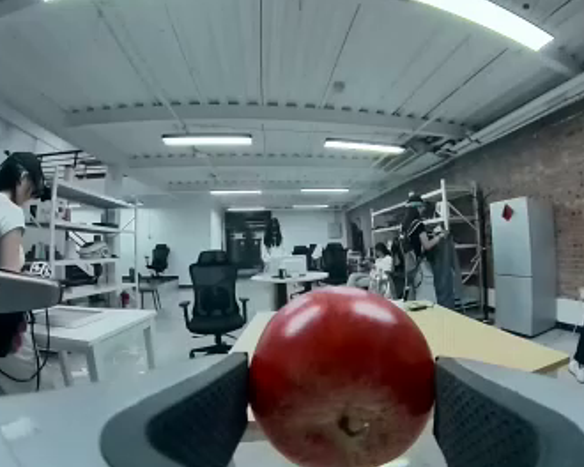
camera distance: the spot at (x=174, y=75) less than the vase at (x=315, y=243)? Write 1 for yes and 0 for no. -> The camera can't see the vase from here.
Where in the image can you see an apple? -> (x=342, y=377)
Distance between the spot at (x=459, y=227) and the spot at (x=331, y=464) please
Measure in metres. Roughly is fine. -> Roughly 4.4 m.
